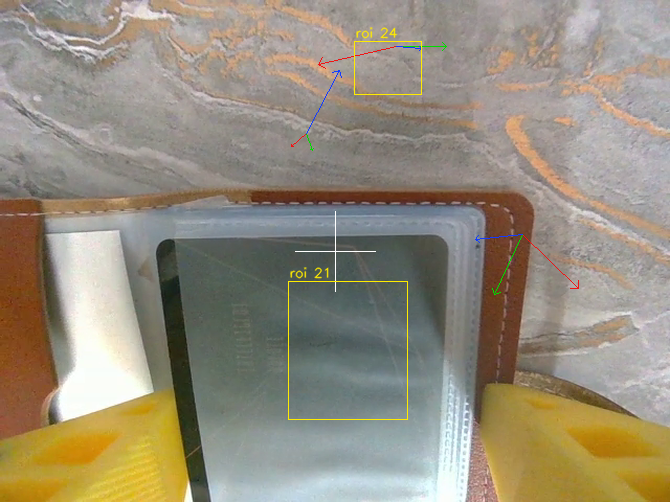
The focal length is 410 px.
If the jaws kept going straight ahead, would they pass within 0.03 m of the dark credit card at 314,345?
Yes.
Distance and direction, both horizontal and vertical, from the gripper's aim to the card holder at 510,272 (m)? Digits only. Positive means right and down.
(0.036, -0.031)
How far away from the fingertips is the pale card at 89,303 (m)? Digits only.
0.063
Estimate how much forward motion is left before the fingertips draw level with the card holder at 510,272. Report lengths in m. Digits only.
0.007
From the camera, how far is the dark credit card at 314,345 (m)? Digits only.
0.087
